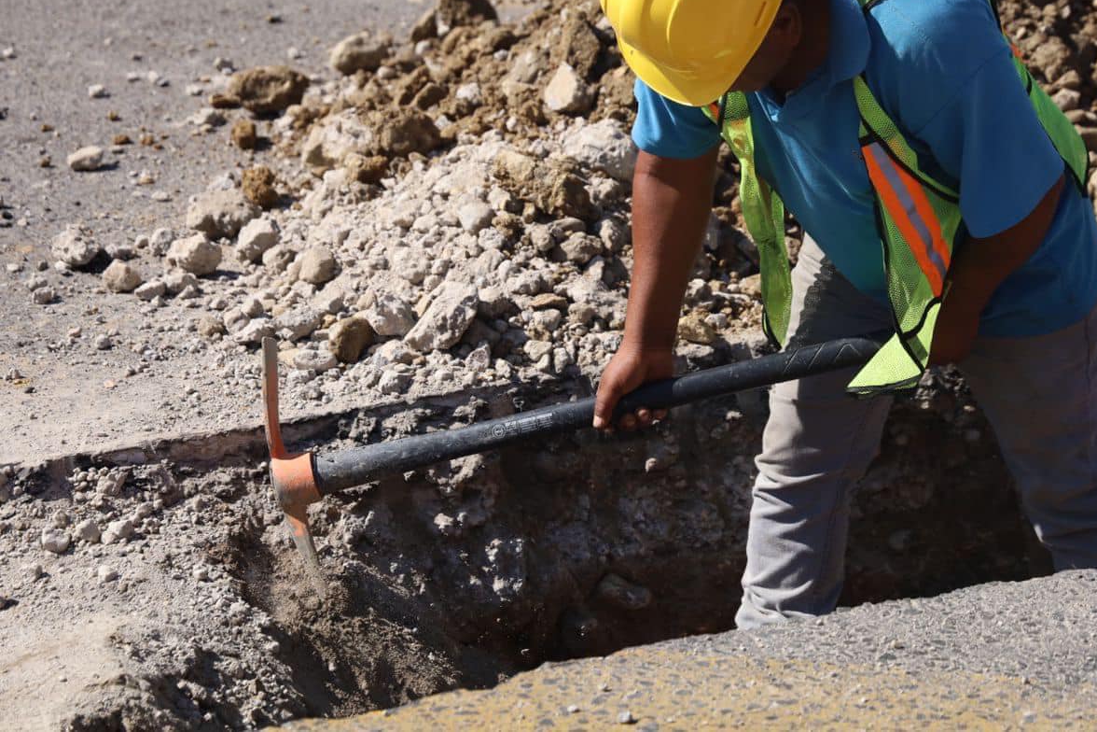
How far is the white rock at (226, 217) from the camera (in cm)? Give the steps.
Edge pixels: (186, 212), (258, 212)
Real size ≈ 19.3 cm
Size in the image = 258 - 186 = 72 px
Focal length ≈ 2980 px
Depth = focal length * real size / size in the image = 2980 * 19.3 / 72 = 798.8 cm
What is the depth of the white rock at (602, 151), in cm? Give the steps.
Edge pixels: (561, 151), (635, 151)
Real size ≈ 19.4 cm
Size in the image = 635 - 561 = 74 px
Depth = focal length * real size / size in the image = 2980 * 19.4 / 74 = 781.2 cm
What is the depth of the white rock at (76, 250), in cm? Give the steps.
Edge pixels: (59, 233), (91, 265)
Real size ≈ 11.8 cm
Size in the image = sqrt((91 - 59)^2 + (265 - 233)^2) = 45 px
Depth = focal length * real size / size in the image = 2980 * 11.8 / 45 = 781.4 cm
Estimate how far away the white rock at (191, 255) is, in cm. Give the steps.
Edge pixels: (171, 243), (218, 267)
Real size ≈ 13.5 cm
Size in the image = sqrt((218 - 171)^2 + (267 - 243)^2) = 53 px
Depth = focal length * real size / size in the image = 2980 * 13.5 / 53 = 759.1 cm
